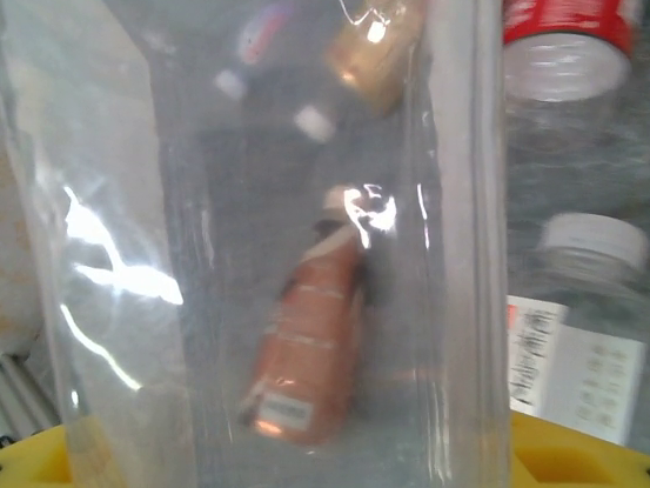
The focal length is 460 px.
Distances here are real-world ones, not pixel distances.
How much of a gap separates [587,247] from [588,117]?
81mm

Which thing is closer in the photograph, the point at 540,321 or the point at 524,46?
the point at 540,321

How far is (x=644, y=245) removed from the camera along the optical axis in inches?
7.77

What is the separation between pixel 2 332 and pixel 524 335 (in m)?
0.72

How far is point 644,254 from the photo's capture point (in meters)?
0.20

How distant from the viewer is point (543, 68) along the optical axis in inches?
8.87

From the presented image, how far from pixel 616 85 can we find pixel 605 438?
167mm

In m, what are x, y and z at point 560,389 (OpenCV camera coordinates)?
(0.112, 0.070, 0.218)

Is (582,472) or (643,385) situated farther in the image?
(643,385)

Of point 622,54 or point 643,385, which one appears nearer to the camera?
point 643,385

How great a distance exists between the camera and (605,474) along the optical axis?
0.06 metres

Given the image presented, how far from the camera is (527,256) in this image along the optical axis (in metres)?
0.25

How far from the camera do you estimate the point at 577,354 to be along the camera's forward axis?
21.9 centimetres

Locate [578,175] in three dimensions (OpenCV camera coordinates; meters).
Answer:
(0.137, -0.037, 0.248)

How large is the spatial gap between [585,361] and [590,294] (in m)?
0.03

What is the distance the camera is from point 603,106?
9.07 inches

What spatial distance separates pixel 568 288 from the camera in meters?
0.23
